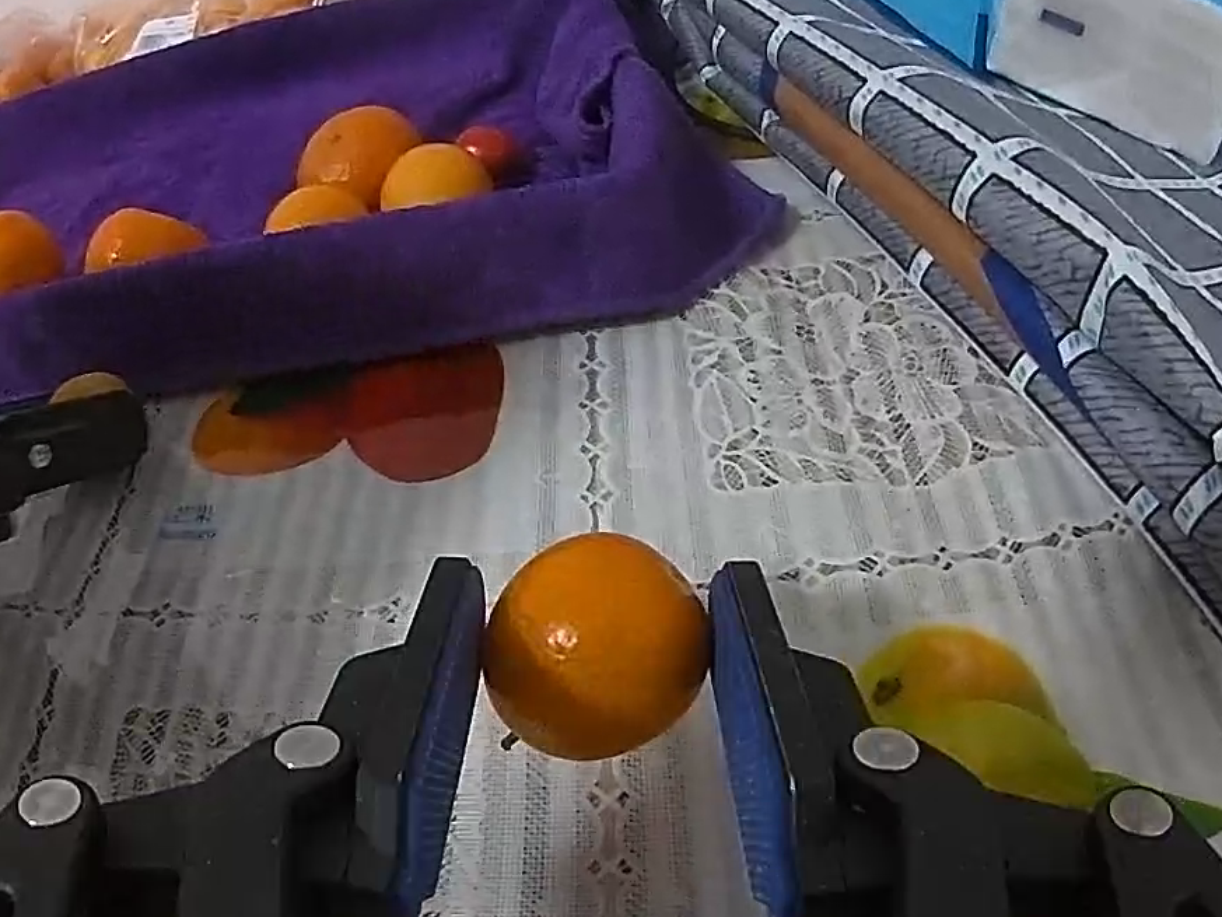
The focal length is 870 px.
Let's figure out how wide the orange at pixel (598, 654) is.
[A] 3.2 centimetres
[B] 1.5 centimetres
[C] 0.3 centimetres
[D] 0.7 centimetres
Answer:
[A]
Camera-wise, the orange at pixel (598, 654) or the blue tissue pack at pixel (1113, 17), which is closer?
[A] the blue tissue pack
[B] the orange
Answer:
[B]
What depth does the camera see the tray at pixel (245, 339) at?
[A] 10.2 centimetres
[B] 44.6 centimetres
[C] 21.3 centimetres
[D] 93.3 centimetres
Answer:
[C]
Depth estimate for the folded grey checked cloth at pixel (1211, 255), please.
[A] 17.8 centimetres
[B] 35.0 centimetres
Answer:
[A]
